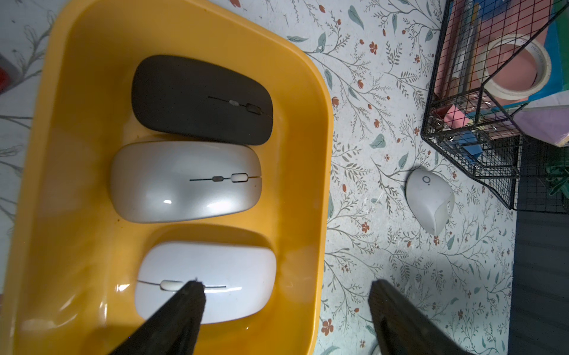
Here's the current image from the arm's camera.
[request] Which half of the photo could you skip when looking for the black mouse at (199, 98), right or left? Format: JSON
[reply] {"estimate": "right"}
[request] If a printed copy of the photo were rotated by 180 degrees once, where would the black mouse at (199, 98) be, right or left? Format: JSON
[reply] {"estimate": "right"}
[request] If the silver mouse at (184, 181) were dragged vertically to the bottom of the photo, would the bottom-left quarter contain it? Format: JSON
[reply] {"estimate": "yes"}
[request] For 'the gripper does not have the flat white mouse at (215, 270) on its ___ side' to be inaccurate in the camera view, which word goes in the blank, left or right? Format: JSON
[reply] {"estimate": "left"}
